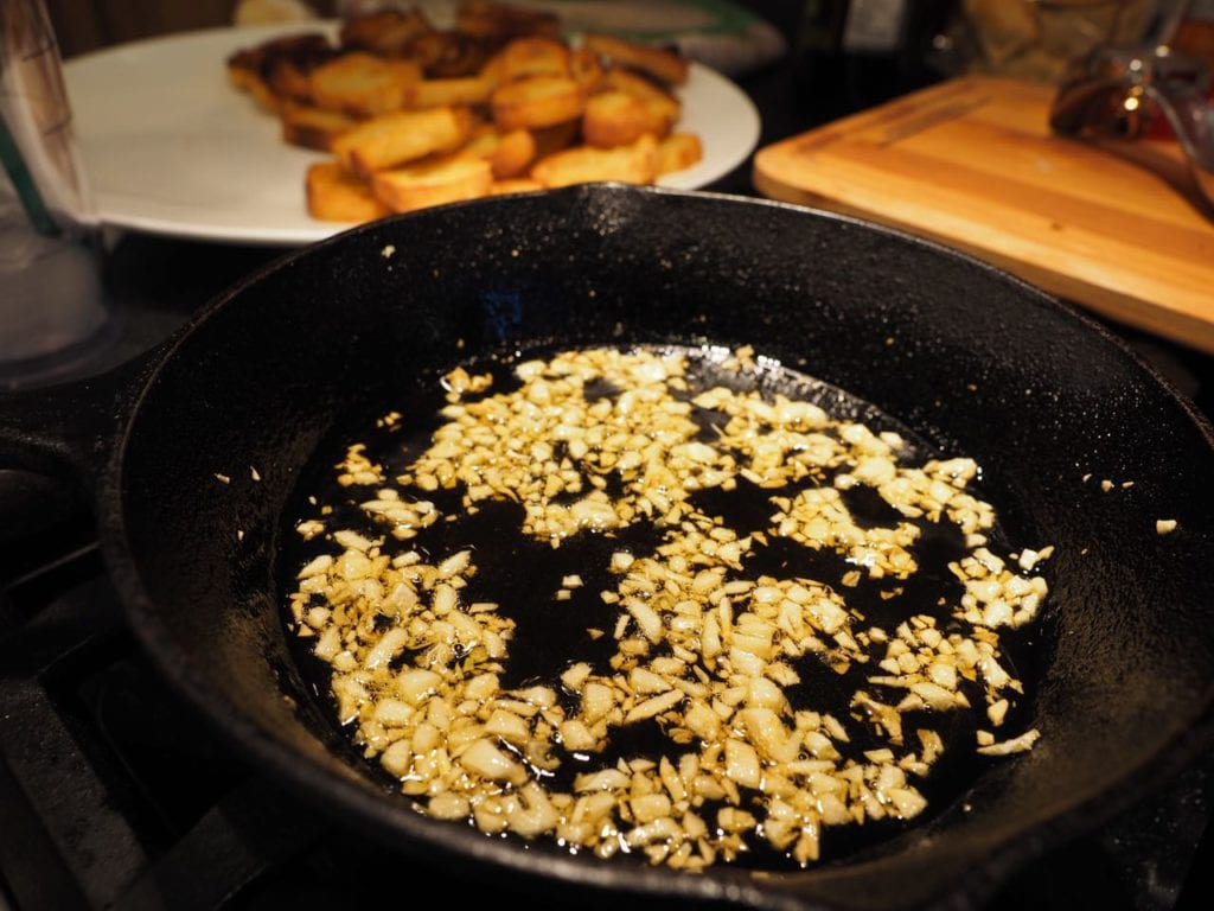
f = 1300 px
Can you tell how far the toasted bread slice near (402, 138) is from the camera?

53.5 centimetres

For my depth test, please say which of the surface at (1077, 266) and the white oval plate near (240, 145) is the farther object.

the white oval plate near (240, 145)

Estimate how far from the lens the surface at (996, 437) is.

46.7 centimetres

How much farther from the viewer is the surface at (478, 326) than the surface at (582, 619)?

10.7 centimetres

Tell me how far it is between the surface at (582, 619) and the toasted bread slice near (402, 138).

24.1 centimetres

